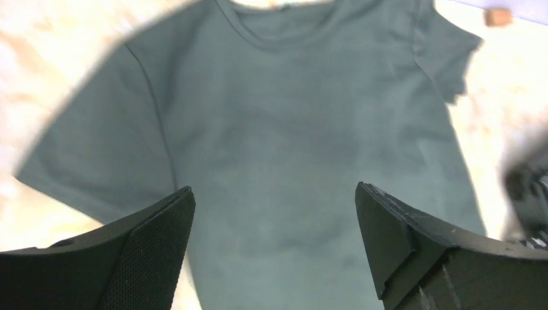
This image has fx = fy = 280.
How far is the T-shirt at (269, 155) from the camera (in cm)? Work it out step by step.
Real span ~ 55.2 cm
Edges: (29, 155), (461, 155)
Span in pixels = 461 - 29 = 432 px
Distance from the camera = focal length * real span / span in pixels = 280 * 55.2 / 432 = 35.8 cm
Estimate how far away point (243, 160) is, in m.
0.324
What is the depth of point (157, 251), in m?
0.100
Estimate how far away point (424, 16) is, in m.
0.428
